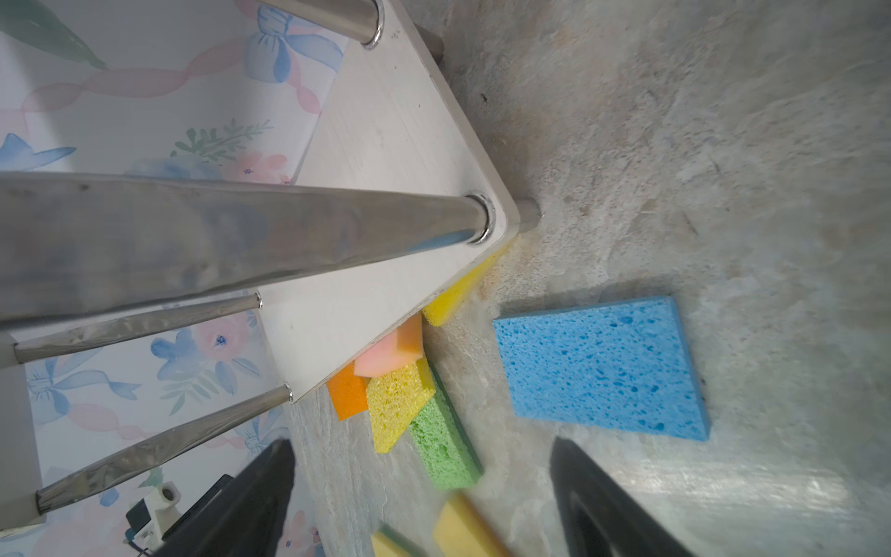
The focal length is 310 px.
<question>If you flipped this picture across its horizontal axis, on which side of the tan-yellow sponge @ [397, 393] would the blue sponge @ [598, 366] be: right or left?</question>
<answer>right</answer>
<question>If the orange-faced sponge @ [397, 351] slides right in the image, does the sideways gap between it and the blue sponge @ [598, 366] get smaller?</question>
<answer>yes</answer>
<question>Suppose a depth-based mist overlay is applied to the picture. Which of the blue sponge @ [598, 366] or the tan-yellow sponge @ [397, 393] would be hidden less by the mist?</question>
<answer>the blue sponge</answer>
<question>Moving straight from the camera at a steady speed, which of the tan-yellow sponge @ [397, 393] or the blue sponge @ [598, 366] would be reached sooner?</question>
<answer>the blue sponge</answer>
